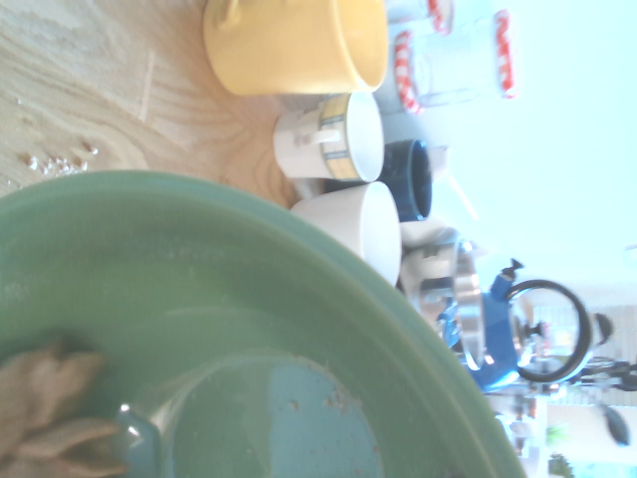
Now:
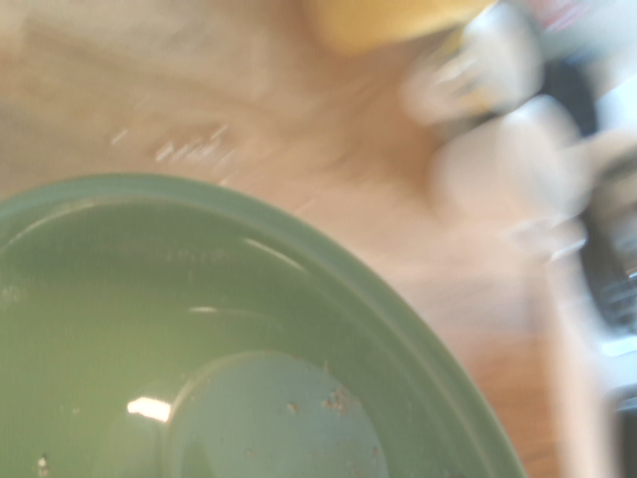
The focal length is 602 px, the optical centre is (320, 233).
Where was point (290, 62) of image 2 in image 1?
[181, 88]
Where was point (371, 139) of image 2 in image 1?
[244, 183]
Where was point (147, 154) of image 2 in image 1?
[21, 157]
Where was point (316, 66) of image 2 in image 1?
[205, 98]
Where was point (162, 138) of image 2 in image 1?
[40, 142]
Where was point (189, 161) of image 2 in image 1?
[65, 174]
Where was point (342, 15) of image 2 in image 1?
[245, 57]
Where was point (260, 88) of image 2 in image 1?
[149, 108]
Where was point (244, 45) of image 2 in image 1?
[140, 60]
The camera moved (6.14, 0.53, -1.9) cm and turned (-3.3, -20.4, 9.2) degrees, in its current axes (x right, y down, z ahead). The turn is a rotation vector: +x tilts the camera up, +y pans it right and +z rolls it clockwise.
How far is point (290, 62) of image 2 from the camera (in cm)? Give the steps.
Match in image 1: (181, 88)
Lens distortion: small
Corrected for the turn = (181, 88) rotated by (3.3, 20.4, -9.2) degrees = (373, 61)
Shift in x = 373 − 290 = 83 px
Pixels from centre = 373 − 320 = 53 px
Depth = (focal length × move right − pixels from centre × move ahead) / shift = (602 × 6.14 − 53 × (-1.9)) / 83 = (3696.28 − (-100.7)) / 83 = 3796.98 / 83 = 45.7 cm
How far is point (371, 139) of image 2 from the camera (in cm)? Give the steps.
Match in image 1: (244, 183)
Lens distortion: small
Corrected for the turn = (244, 183) rotated by (3.3, 20.4, -9.2) degrees = (450, 142)
Shift in x = 450 − 371 = 79 px
Pixels from centre = 450 − 320 = 130 px
Depth = (focal length × move right − pixels from centre × move ahead) / shift = (602 × 6.14 − 130 × (-1.9)) / 79 = (3696.28 − (-247)) / 79 = 3943.28 / 79 = 49.9 cm
